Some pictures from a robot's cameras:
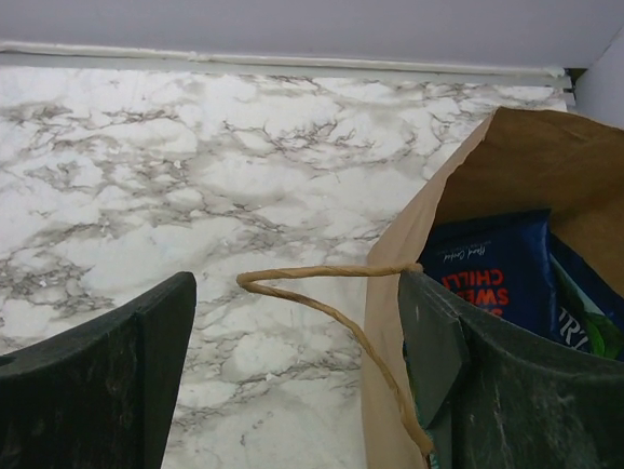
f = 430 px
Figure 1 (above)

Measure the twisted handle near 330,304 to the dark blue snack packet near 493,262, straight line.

approximately 18.7 cm

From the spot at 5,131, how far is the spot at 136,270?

approximately 27.2 cm

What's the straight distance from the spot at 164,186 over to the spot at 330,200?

approximately 20.5 cm

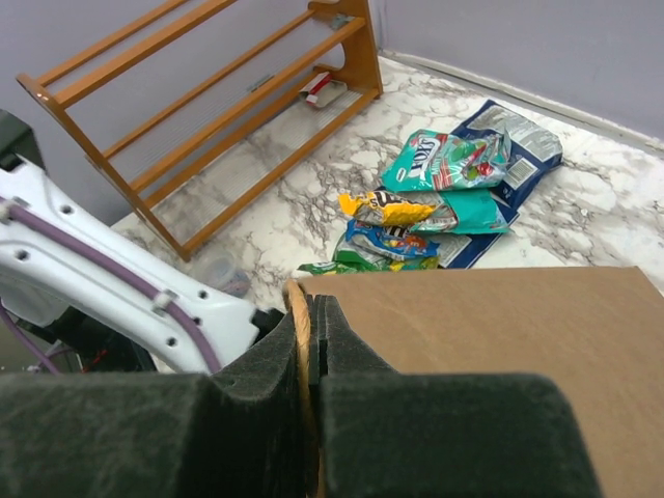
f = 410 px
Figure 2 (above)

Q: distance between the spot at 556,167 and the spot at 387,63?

approximately 45.8 cm

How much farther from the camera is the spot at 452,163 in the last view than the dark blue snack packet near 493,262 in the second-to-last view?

17.3 cm

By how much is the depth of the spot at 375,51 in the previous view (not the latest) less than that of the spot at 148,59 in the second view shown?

10.2 cm

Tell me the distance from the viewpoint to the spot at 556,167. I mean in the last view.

approximately 58.4 cm

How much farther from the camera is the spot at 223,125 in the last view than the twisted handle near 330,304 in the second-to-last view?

11.1 cm

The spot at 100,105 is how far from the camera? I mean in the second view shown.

approximately 68.3 cm

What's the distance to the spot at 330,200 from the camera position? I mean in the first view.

approximately 51.7 cm

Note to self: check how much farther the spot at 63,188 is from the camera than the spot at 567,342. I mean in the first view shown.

approximately 20.6 cm

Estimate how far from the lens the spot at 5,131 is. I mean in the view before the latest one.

approximately 54.9 cm

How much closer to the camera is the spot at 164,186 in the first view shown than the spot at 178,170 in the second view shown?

25.4 cm

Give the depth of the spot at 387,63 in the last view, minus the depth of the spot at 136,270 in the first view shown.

39.2 cm

